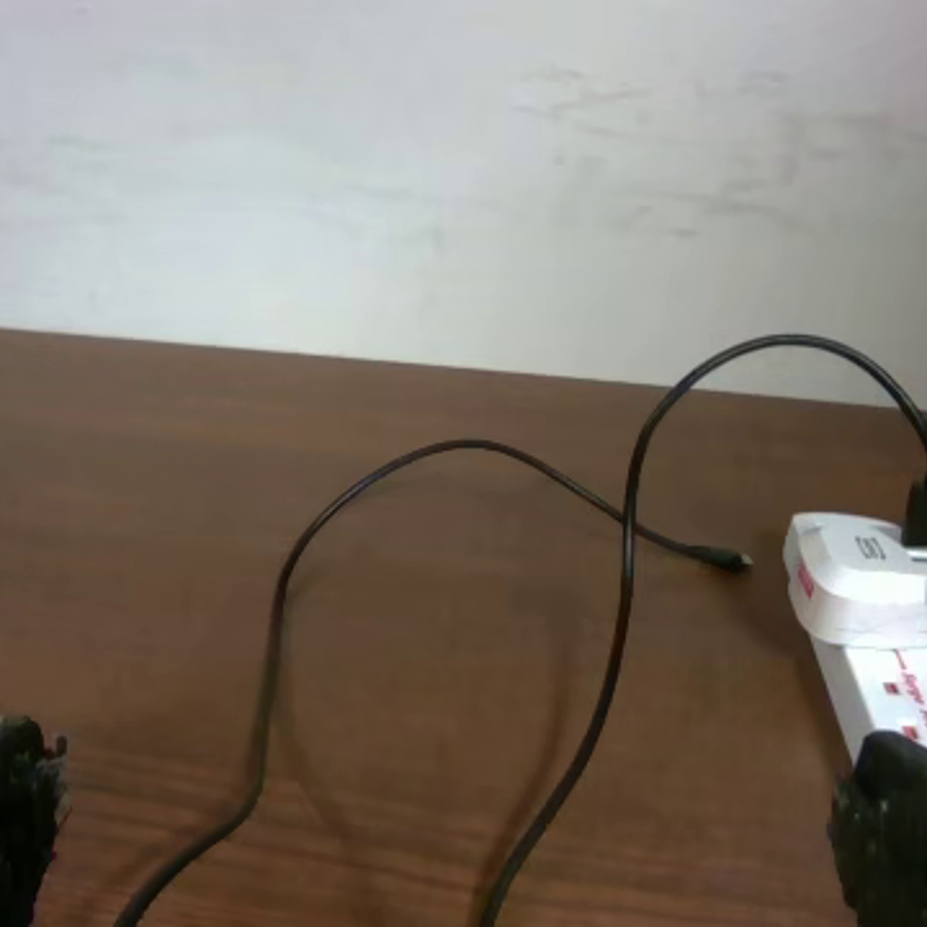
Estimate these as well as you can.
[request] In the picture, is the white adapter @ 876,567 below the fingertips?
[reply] No
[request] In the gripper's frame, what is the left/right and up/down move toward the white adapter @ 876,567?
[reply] Right 166 millimetres, then down 105 millimetres
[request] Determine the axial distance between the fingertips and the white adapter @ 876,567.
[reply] 214 millimetres
